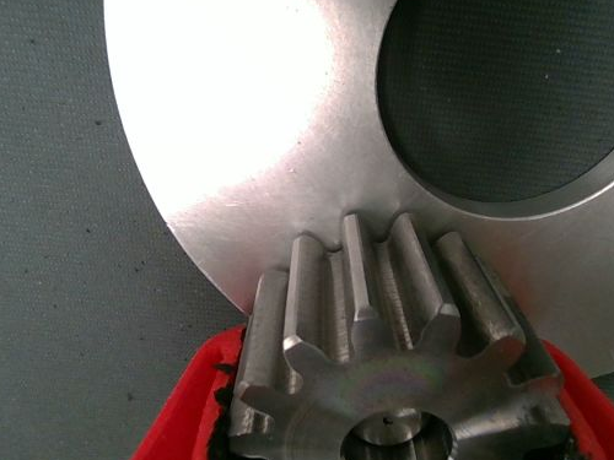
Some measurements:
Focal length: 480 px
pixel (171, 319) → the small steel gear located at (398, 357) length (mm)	65
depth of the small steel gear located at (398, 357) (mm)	64
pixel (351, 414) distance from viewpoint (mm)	67
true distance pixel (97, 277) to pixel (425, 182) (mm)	73
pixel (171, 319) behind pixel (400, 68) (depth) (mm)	28
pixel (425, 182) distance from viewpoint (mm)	91
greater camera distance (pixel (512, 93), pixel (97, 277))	pixel (97, 277)
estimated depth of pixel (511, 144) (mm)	89
